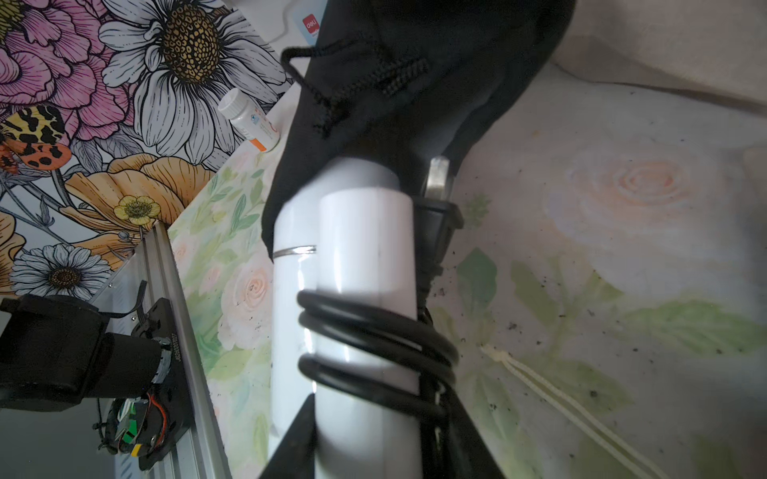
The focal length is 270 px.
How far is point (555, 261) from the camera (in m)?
0.185
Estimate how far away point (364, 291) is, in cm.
7.3
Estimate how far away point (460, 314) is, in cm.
19.8
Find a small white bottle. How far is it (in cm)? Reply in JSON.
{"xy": [238, 107], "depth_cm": 36.7}
